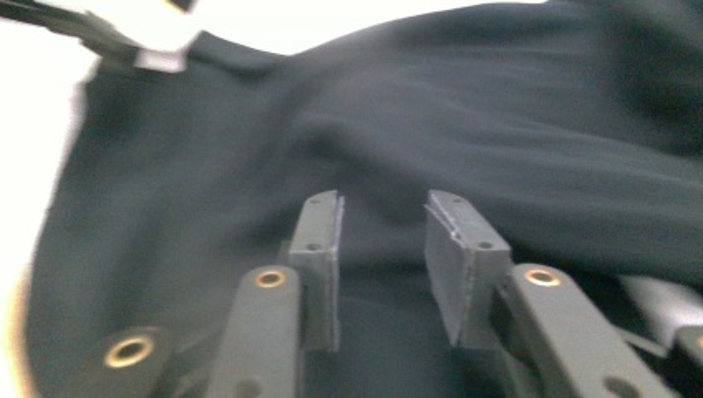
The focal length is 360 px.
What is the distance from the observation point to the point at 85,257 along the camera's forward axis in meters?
0.187

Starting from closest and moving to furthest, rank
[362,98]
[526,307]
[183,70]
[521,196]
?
1. [526,307]
2. [521,196]
3. [362,98]
4. [183,70]

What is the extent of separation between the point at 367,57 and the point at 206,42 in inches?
4.80

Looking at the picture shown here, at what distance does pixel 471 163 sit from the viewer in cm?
17.9

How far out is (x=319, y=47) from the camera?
250 mm

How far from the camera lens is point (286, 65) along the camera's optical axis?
0.247 m

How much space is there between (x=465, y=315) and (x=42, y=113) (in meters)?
0.311

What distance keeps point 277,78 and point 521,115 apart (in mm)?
154

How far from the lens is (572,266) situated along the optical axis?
0.486 feet

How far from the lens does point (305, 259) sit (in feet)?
0.247

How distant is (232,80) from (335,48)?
7.5 cm

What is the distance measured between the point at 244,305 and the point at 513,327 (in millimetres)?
50

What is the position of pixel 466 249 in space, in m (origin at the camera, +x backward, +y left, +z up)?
(-0.077, -0.025, -0.011)

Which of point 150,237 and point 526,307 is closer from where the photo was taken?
point 526,307

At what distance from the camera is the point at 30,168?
0.223 meters

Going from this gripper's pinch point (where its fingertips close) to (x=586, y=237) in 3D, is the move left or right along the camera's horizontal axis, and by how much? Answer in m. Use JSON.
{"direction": "right", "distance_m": 0.089}

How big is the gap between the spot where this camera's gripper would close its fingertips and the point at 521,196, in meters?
0.088

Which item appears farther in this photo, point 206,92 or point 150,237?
point 206,92

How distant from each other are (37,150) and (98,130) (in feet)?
0.127

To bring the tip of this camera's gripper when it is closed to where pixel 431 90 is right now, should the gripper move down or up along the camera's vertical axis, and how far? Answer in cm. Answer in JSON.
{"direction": "up", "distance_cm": 7.0}

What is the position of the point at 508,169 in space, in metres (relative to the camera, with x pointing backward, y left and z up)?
(-0.176, -0.077, 0.014)

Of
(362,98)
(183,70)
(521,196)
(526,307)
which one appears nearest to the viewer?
(526,307)

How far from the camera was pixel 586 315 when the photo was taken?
0.059m

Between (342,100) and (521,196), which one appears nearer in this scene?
(521,196)

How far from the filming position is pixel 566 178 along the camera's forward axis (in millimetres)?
169

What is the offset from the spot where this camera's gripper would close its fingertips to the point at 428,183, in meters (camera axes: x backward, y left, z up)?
(-0.057, -0.028, 0.014)

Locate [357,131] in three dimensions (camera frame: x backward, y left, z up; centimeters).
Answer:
(-20.0, -0.3, 3.7)
